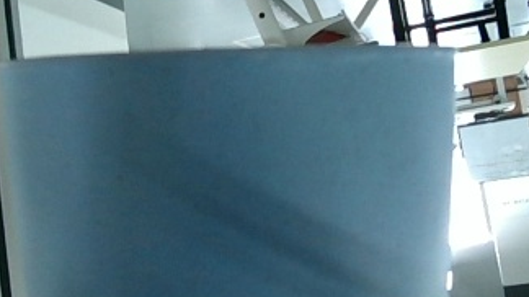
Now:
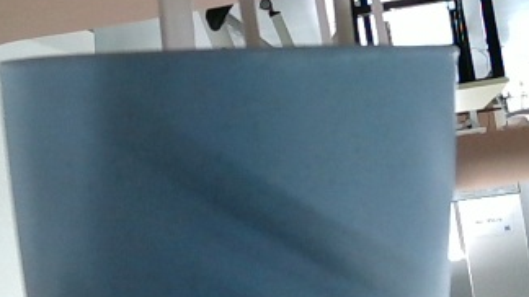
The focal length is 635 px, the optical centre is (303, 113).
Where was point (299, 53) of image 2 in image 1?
moved
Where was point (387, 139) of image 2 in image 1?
moved
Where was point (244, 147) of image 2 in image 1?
moved
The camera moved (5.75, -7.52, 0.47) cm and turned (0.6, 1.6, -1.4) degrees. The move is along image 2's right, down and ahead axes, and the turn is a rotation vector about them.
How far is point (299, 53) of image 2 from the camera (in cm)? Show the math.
In image 1: it moved, so can't triangulate
Depth ≈ 9.8 cm
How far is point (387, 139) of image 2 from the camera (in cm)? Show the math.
In image 1: it moved, so can't triangulate
Depth ≈ 10.8 cm
